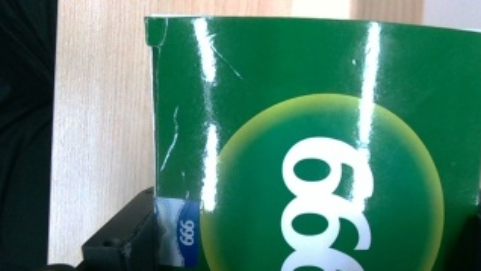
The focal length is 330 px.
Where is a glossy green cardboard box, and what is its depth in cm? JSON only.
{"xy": [319, 120], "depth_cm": 6.4}
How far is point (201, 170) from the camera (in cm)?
6.5
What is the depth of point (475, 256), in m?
0.072
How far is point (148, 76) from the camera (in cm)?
20.0
